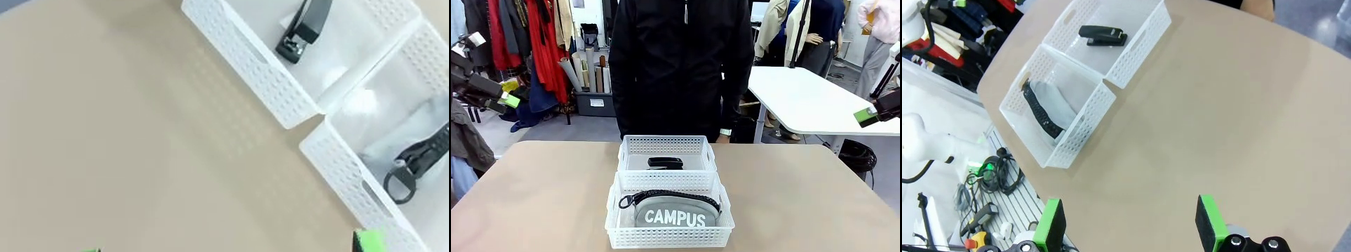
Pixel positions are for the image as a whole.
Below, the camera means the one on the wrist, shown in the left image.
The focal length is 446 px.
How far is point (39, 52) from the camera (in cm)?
44.3
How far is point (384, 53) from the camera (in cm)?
50.0
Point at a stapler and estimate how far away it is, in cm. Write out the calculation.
Pixel: (306, 25)
Edge pixels: (292, 18), (320, 34)
Size in pixels = √((320 - 292)² + (34 - 18)²) = 32 px
Actual size ≈ 3.9 cm
Distance = focal length · actual size / size in pixels = 446 · 3.9 / 32 = 54.4 cm
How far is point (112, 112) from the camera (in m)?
0.444
